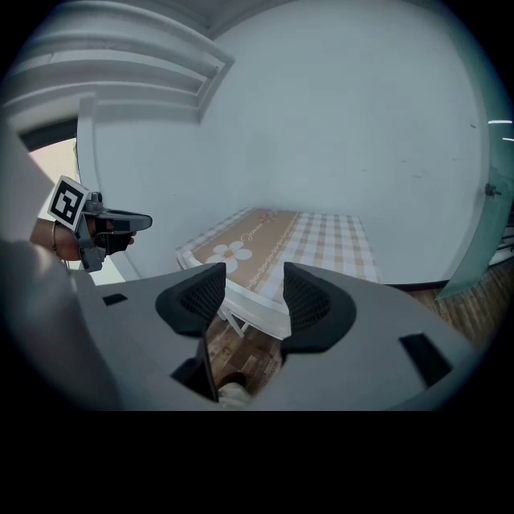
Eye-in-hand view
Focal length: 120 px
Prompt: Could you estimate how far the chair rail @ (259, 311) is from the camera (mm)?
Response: About 266 millimetres.

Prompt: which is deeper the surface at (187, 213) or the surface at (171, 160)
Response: The surface at (187, 213).

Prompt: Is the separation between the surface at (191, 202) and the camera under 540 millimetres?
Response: No.

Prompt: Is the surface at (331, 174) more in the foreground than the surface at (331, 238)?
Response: No.

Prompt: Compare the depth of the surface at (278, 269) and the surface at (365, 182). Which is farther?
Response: The surface at (365, 182).

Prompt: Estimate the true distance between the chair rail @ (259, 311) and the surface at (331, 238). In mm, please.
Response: About 396 millimetres.

